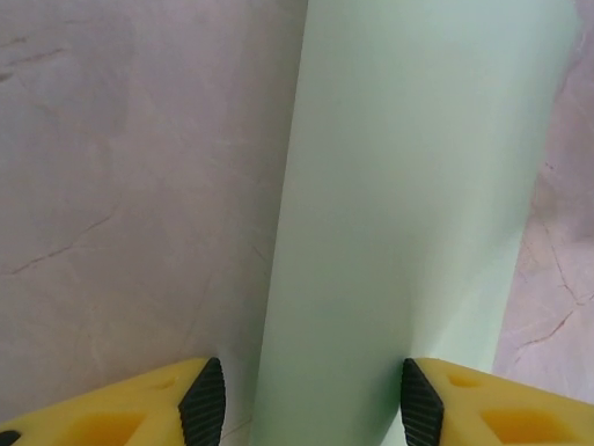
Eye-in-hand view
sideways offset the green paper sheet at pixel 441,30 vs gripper right 2.8 cm
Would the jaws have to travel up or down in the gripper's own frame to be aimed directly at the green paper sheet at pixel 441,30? up
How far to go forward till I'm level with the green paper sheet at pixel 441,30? 3.4 cm
